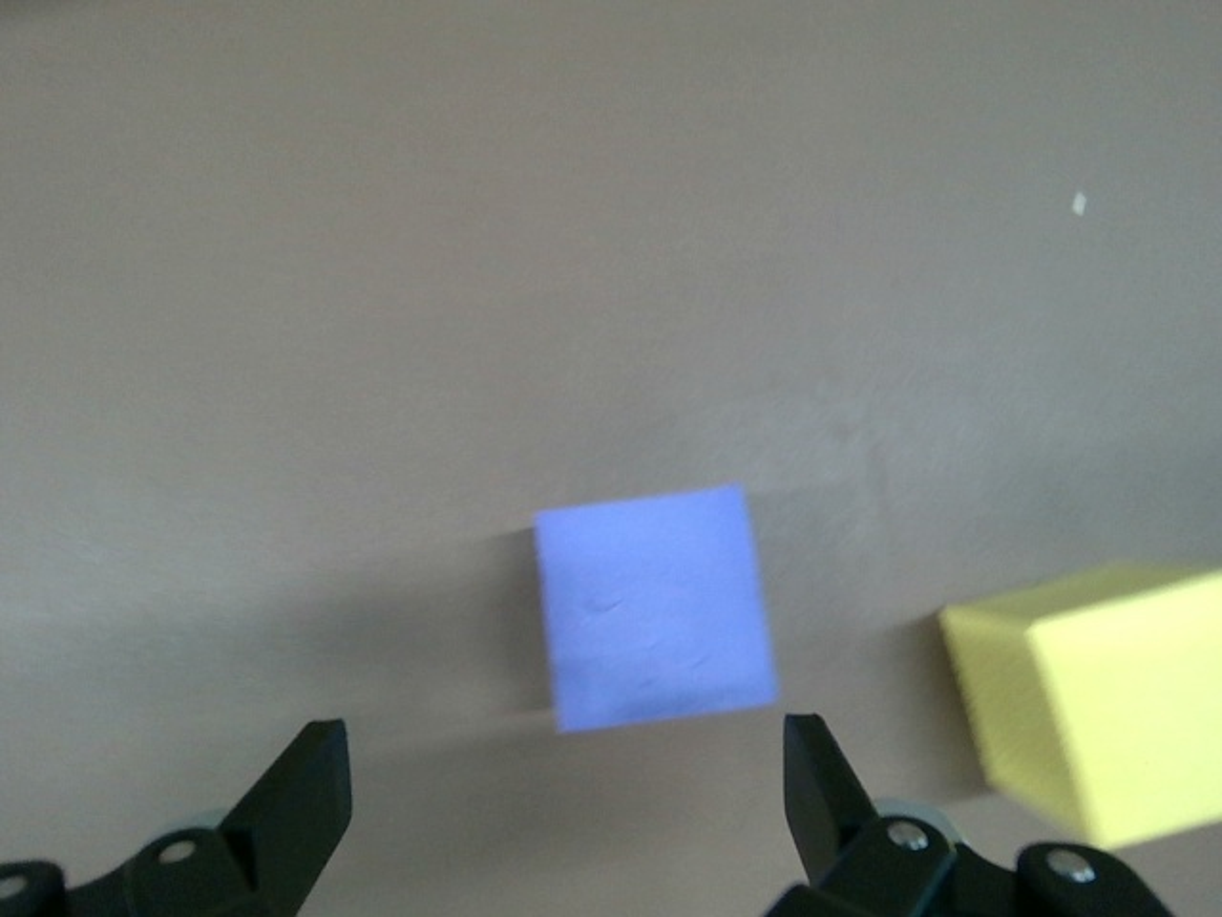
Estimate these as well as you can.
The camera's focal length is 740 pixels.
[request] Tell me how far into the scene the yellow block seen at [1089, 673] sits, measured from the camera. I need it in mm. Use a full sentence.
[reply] Seen from the camera, the yellow block seen at [1089, 673] lies at a depth of 199 millimeters.
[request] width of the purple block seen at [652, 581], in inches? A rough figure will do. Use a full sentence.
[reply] The purple block seen at [652, 581] is approximately 2 inches in width.
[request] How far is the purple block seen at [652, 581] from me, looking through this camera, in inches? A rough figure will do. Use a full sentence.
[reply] Looking through the camera, the purple block seen at [652, 581] is about 8 inches away.
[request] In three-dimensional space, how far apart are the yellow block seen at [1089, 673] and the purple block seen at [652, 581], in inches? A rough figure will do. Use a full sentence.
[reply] The straight-line distance between the yellow block seen at [1089, 673] and the purple block seen at [652, 581] is 5 inches.
